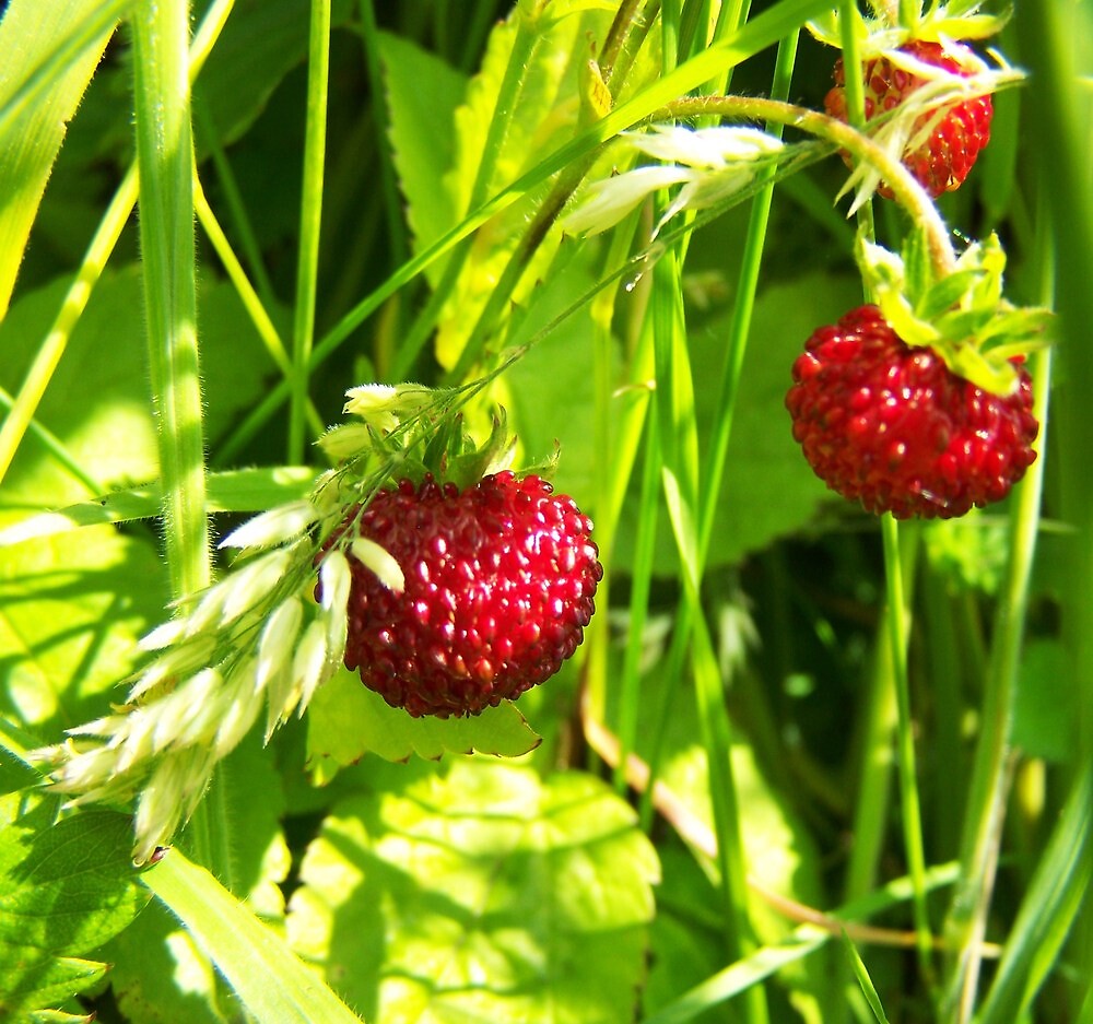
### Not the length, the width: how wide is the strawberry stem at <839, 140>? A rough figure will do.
The strawberry stem at <839, 140> is roughly 1 millimetre across.

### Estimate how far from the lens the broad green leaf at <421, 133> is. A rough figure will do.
The depth of the broad green leaf at <421, 133> is 126 millimetres.

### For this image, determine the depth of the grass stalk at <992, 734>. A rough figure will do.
Along the camera's viewing axis, the grass stalk at <992, 734> is 120 millimetres out.

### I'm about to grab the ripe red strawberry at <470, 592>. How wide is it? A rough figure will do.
Edge to edge, the ripe red strawberry at <470, 592> spans 14 millimetres.

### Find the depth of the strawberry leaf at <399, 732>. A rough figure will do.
The z-distance from the camera to the strawberry leaf at <399, 732> is 102 millimetres.

